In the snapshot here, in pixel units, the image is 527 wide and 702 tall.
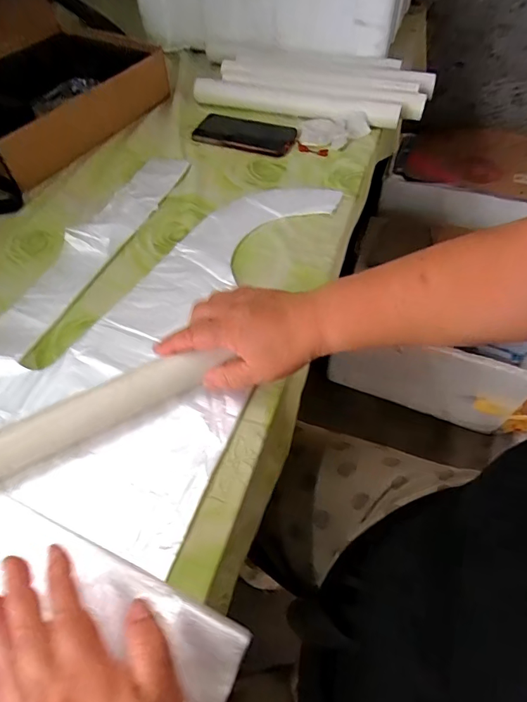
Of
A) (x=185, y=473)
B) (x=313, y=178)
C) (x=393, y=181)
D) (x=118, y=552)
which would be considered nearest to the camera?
(x=118, y=552)

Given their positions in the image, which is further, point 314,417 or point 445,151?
point 445,151

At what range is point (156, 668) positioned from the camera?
248 millimetres

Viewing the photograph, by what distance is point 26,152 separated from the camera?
582mm

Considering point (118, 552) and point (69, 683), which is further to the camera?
point (118, 552)

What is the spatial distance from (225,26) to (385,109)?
34.0 centimetres

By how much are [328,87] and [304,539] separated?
0.702 metres

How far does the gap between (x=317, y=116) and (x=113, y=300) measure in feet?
1.568

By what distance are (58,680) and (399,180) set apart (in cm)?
121.3

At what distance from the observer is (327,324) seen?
36.4 cm

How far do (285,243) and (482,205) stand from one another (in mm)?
844

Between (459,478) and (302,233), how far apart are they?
0.350 m

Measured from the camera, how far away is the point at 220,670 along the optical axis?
11.58 inches

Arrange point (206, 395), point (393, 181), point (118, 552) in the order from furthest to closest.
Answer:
point (393, 181) → point (206, 395) → point (118, 552)

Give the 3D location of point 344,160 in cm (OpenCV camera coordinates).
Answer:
(12.5, -29.6, 67.1)

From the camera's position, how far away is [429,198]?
3.789ft

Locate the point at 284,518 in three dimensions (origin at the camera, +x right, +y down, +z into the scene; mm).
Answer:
(24, 193, 494)

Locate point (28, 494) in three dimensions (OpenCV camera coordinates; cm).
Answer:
(-20.4, 12.5, 37.2)

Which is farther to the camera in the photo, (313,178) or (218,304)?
(313,178)

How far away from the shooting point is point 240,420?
414 mm

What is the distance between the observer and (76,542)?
1.144 ft

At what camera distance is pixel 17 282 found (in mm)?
528

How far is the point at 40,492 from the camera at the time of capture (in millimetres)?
374
